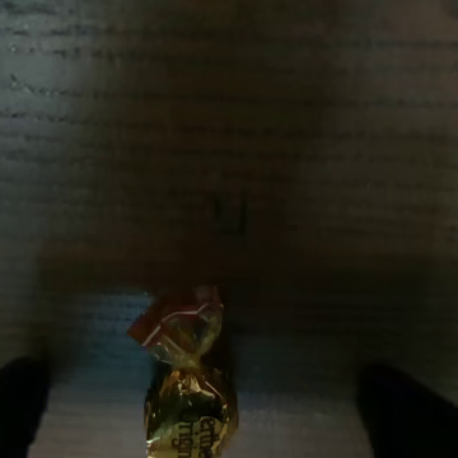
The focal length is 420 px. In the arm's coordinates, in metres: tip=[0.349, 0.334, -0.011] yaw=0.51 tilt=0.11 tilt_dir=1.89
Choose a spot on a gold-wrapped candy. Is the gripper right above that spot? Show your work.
Gold-wrapped candy: pixel (186, 387)
Spot straight below the gripper: (207, 360)
Error right in the picture: about -0.004 m
Error up in the picture: about 0.007 m, after correcting for the viewing angle (in raw pixels, the point is below the landing spot)
Picture right, in the arm's axes = (cos(yaw), sin(yaw)) = (cos(0.51), sin(0.51)) = (0.873, 0.488)
Picture up, in the arm's axes = (-sin(yaw), cos(yaw)) = (-0.488, 0.873)
Move = error right * picture right + error up * picture up = -0.004 * (0.873, 0.488) + 0.007 * (-0.488, 0.873) = (-0.007, 0.004) m
Target = tip + move = (0.349, 0.334) + (-0.007, 0.004) = (0.342, 0.338) m
Length of the move = sqrt((-0.007)^2 + 0.004^2) = 0.008 m
Lined up (within 0.02 m)? 0.008 < 0.02, so yes
